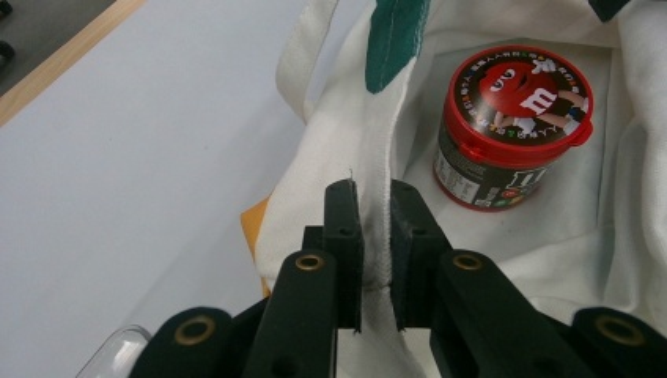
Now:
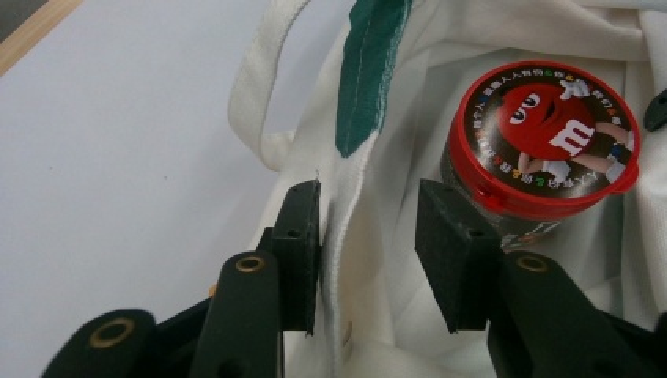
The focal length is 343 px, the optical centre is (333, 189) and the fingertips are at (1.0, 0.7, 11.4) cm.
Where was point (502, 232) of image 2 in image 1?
[486, 186]
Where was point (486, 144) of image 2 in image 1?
[471, 106]
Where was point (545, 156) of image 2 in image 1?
[516, 114]
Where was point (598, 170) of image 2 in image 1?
[557, 125]
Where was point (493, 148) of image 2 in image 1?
[475, 109]
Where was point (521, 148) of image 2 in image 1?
[497, 108]
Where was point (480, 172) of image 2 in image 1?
[466, 127]
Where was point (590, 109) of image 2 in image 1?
[555, 80]
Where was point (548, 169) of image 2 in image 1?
[517, 124]
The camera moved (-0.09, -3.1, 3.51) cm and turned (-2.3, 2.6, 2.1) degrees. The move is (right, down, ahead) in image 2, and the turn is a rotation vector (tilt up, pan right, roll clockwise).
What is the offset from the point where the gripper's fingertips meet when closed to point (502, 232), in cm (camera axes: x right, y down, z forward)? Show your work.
Same point in image 1: (486, 186)
Lens distortion: small
Corrected for the turn = (486, 186) rotated by (2.3, -2.6, -2.1) degrees = (467, 167)
Parallax in y = 167 - 232 = -65 px
Pixels from centre = 167 - 189 = -22 px
Depth = (focal length * move down - pixels from centre * move ahead) / parallax = (343 * (-3.1) - (-22) * 3.51) / (-65) = (-1063.3 - (-77.22)) / (-65) = -986.08 / (-65) = 15.2 cm
Right of the camera = (x - centre x) * depth / focal length = (502 - 333) * 15.2 / 343 = 7.5 cm
Down from the camera = (y - centre y) * depth / focal length = (232 - 189) * 15.2 / 343 = 1.9 cm
Offset = (right, down, depth) - fingertips = (7.5, 1.9, 15.2) - (1.0, 0.7, 11.4) = (6.5, 1.2, 3.8) cm
Would the fingertips close on that exact spot? no
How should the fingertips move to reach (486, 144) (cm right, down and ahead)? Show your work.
Same point in image 1: (471, 106)
Lens distortion: small
Corrected for the turn = (471, 106) rotated by (2.3, -2.6, -2.1) degrees = (451, 88)
Parallax in y = 88 - 144 = -56 px
Pixels from centre = 88 - 189 = -101 px
Depth = (focal length * move down - pixels from centre * move ahead) / parallax = (343 * (-3.1) - (-101) * 3.51) / (-56) = (-1063.3 - (-354.51)) / (-56) = -708.79 / (-56) = 12.7 cm
Right of the camera = (x - centre x) * depth / focal length = (486 - 333) * 12.7 / 343 = 5.7 cm
Down from the camera = (y - centre y) * depth / focal length = (144 - 189) * 12.7 / 343 = -1.7 cm
Offset = (right, down, depth) - fingertips = (5.7, -1.7, 12.7) - (1.0, 0.7, 11.4) = (4.7, -2.4, 1.3) cm
Would the fingertips close on that exact spot? no
